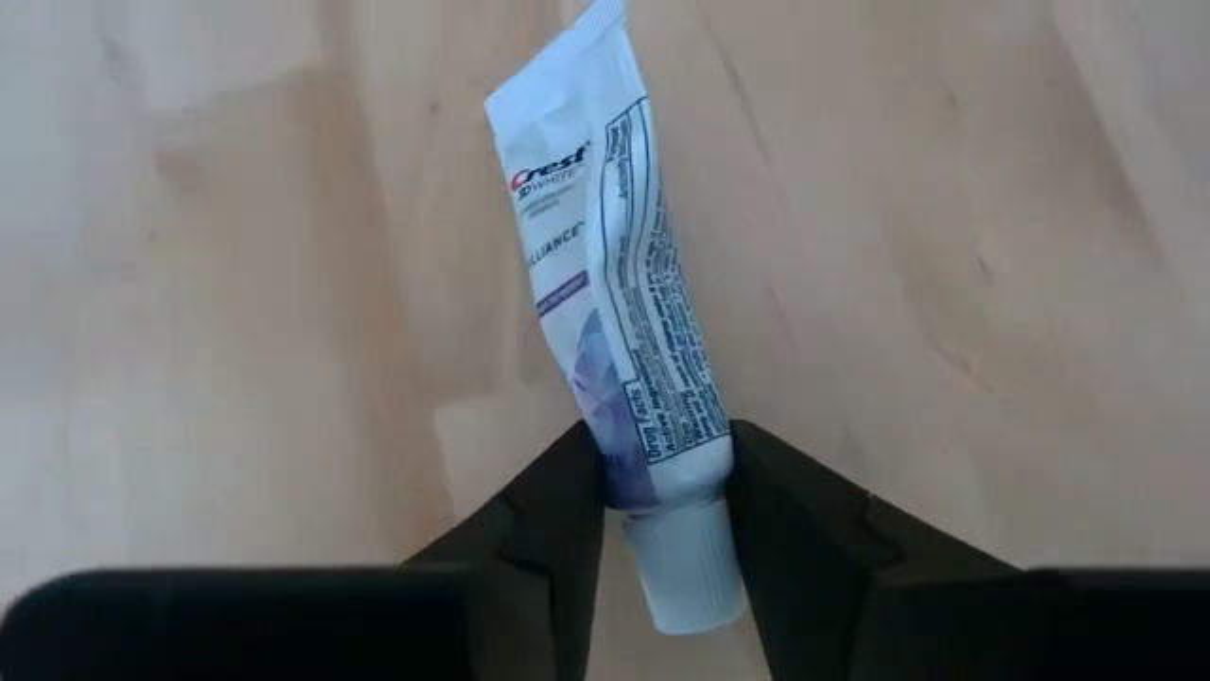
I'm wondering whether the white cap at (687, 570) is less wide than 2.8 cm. yes
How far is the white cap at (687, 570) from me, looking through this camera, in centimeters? about 8.8 cm
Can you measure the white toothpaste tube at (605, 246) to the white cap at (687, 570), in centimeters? about 4.8 cm
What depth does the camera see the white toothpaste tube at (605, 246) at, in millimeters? about 90 mm
